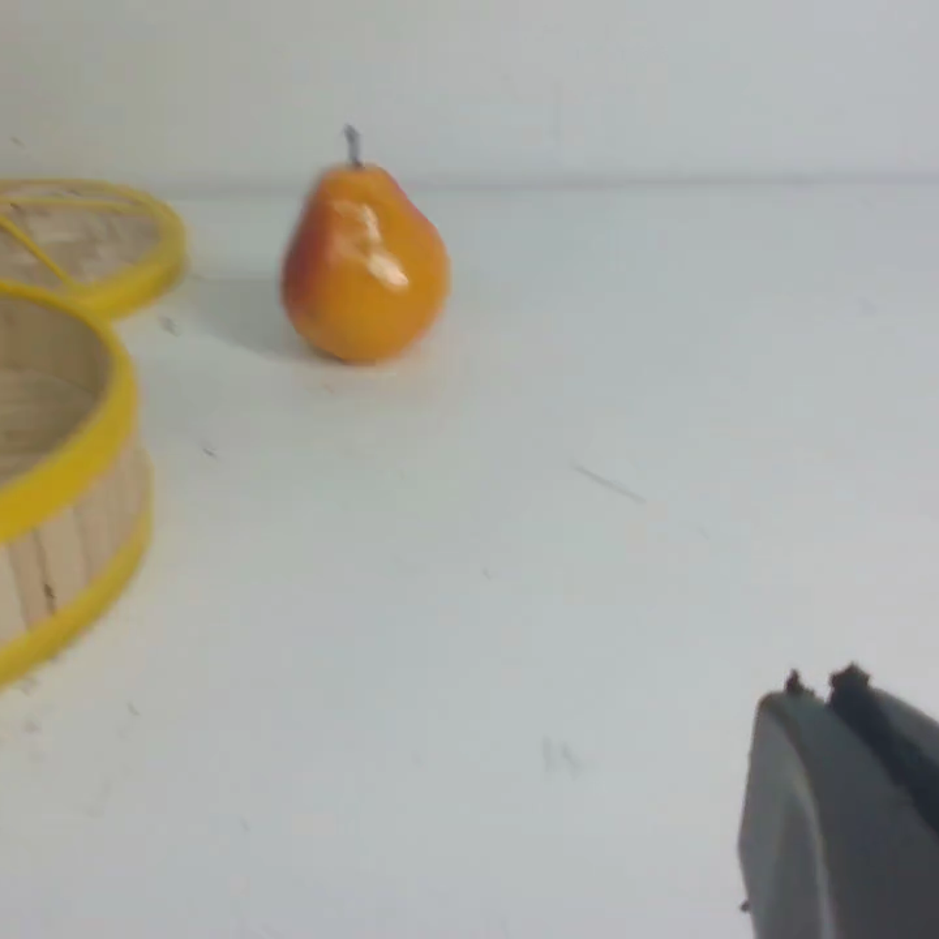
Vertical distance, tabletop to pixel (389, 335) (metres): 0.016
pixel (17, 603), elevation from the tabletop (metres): 0.027
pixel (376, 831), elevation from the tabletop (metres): 0.000
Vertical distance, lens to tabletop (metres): 0.249
